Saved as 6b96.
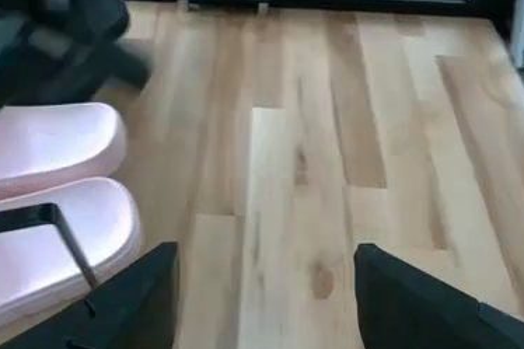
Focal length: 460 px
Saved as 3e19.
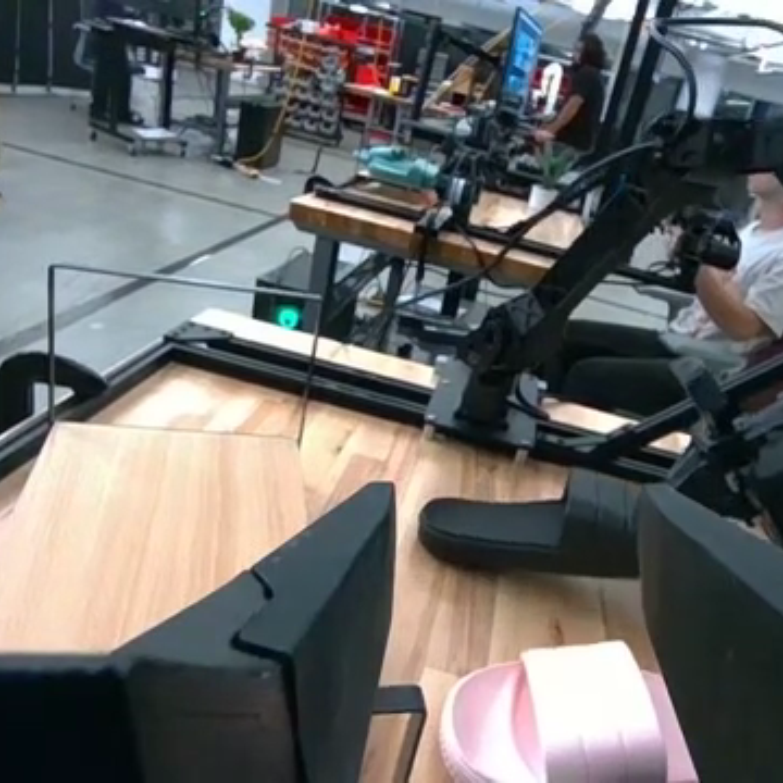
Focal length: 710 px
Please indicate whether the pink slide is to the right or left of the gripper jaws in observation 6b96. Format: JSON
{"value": "left"}
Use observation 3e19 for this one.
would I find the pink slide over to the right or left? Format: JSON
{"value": "right"}
